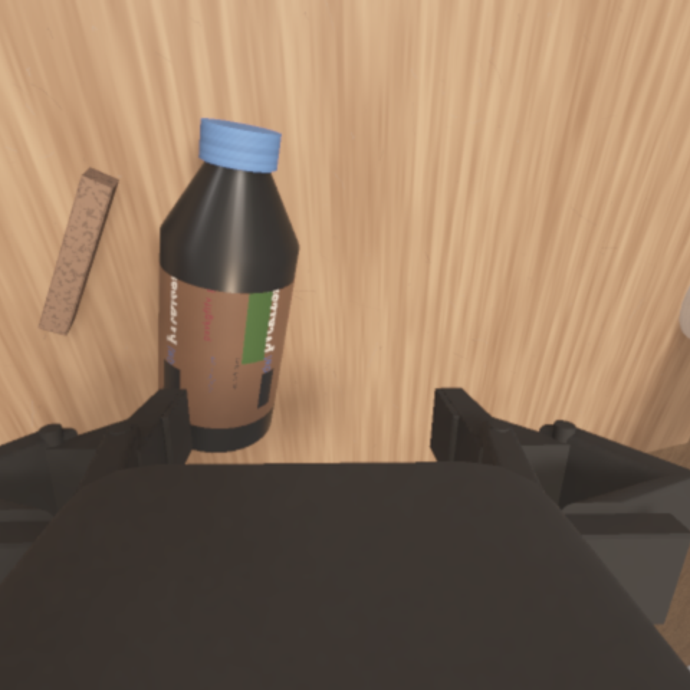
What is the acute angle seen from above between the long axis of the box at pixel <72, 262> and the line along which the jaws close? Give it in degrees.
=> roughly 62°
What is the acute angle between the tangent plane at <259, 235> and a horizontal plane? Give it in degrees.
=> roughly 35°
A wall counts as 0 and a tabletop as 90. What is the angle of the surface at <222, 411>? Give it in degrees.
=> roughly 89°
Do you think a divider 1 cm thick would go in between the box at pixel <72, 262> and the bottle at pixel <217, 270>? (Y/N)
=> Y
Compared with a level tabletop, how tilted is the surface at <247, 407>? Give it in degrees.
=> roughly 23°
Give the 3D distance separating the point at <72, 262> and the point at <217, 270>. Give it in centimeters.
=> roughly 7 cm
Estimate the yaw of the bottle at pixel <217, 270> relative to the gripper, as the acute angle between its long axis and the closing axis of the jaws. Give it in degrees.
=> roughly 80°
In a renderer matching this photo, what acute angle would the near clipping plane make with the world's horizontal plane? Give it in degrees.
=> roughly 35°
